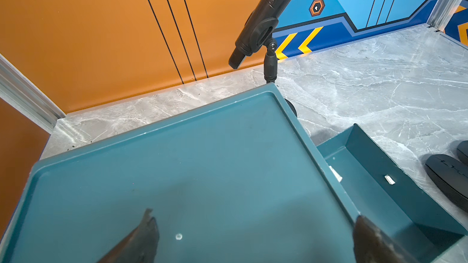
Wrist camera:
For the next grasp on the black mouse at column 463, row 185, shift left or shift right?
Right
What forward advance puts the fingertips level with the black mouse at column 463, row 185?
Roughly 167 millimetres
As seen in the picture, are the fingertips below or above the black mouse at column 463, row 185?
Below
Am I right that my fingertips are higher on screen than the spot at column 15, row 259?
Yes
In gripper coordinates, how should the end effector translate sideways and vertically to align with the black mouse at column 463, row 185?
Right 320 millimetres and down 146 millimetres
